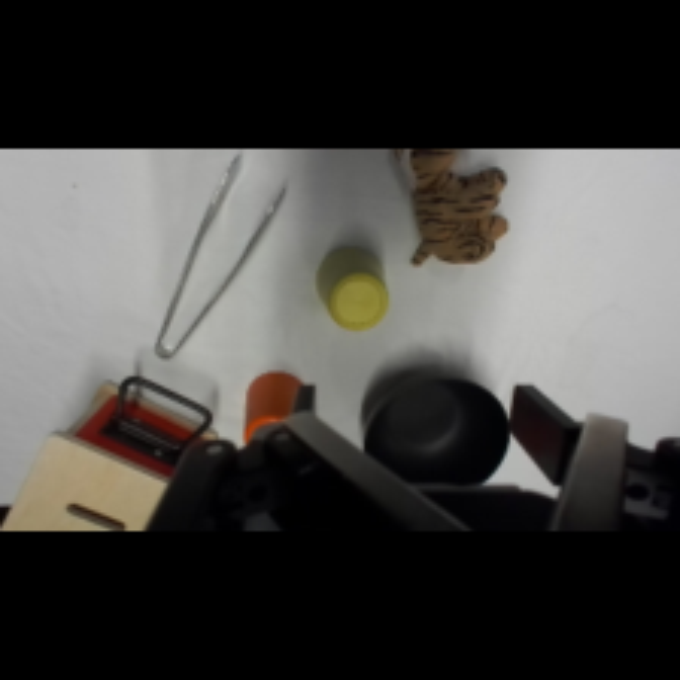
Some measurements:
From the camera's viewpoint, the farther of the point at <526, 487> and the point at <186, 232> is the point at <526, 487>.
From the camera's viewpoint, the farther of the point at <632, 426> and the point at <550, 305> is the point at <632, 426>.
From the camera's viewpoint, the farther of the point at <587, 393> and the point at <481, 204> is the point at <587, 393>.
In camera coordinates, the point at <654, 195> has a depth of 41.3 centimeters.
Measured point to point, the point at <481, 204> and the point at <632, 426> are 43.1 centimeters apart.
